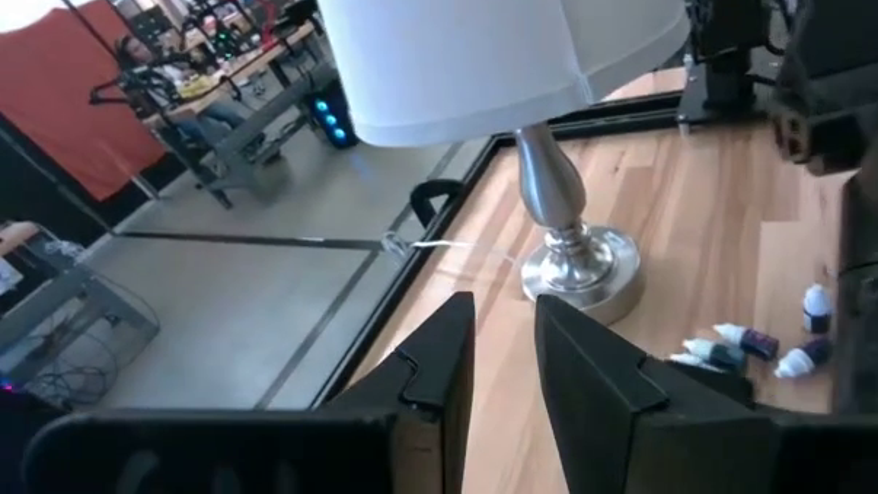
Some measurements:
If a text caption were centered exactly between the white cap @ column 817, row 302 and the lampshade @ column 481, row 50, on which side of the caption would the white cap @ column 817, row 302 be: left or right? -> Right.
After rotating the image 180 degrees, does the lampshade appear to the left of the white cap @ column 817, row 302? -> No.
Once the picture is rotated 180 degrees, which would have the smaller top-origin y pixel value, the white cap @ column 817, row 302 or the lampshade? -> The white cap.
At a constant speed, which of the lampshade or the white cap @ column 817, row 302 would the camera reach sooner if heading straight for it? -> The lampshade.
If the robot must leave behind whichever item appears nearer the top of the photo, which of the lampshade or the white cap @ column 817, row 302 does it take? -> The white cap.
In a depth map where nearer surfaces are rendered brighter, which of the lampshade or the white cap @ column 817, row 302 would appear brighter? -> The lampshade.
